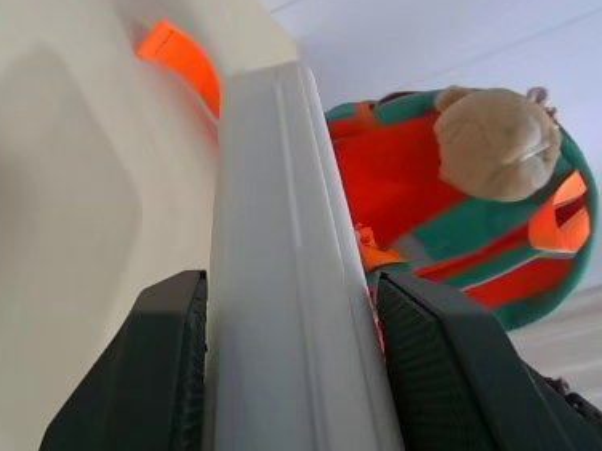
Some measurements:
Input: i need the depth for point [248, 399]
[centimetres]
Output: 8.2 cm
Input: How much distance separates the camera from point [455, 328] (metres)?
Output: 0.074 m
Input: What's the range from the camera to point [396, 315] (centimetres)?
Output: 9.0 cm
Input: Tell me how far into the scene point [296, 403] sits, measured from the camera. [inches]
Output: 3.2 in
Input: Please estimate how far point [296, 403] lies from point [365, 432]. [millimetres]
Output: 10 mm
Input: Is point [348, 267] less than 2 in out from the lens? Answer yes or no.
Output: no
